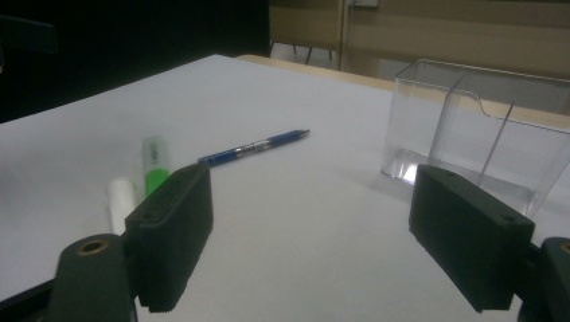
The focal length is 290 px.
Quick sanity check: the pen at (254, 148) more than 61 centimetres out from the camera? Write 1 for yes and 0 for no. 0
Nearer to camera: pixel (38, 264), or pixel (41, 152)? pixel (38, 264)
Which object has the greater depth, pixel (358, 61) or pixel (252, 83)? pixel (358, 61)
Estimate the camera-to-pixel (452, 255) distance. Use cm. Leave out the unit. 8.0
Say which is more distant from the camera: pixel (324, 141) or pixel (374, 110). pixel (374, 110)
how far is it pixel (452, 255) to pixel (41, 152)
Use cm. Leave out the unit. 45.3
